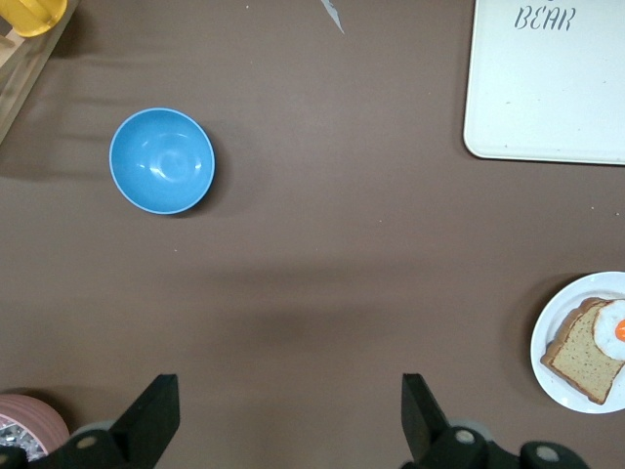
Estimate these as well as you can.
Operator: Give me the depth of the surface at (504,84). [cm] Leave out the unit.
Robot: 53.3
Operator: I'd like the distance from the camera to the surface at (187,161). [cm] Leave out the unit.
Robot: 52.7
Operator: Camera distance of the surface at (330,128) in cm? Leave out the unit.
Robot: 53.6
Operator: How far from the camera would you say the surface at (329,277) is in cm? Leave out the unit.
Robot: 56.6
Operator: need distance the surface at (236,128) to the surface at (187,161)
[cm] Leave out the unit.
Robot: 8.3
Operator: Estimate the true distance between the surface at (228,276) and the surface at (329,277). [cm] Leave out the unit.
Robot: 15.1
Operator: the surface at (499,301) further than 100 centimeters from cam
Write 1 for yes and 0 for no.
Robot: 0
